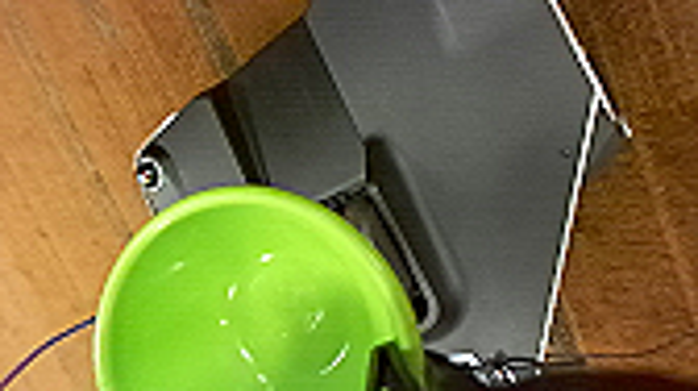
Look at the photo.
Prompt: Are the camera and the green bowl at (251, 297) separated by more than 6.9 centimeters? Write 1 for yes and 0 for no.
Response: 1

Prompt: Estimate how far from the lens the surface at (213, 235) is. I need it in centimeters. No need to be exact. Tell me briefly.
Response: 14 centimeters or so.

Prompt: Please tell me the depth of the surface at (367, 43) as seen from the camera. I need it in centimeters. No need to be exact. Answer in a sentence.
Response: It's 42 centimeters away.

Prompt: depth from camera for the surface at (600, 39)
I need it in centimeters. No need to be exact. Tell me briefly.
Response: Close to 55 centimeters.

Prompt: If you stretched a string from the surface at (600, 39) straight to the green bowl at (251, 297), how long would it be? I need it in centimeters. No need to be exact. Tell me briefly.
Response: Looks like 63 centimeters.

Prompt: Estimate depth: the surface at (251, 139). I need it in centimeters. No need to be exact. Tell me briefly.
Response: Estimated at 56 centimeters.

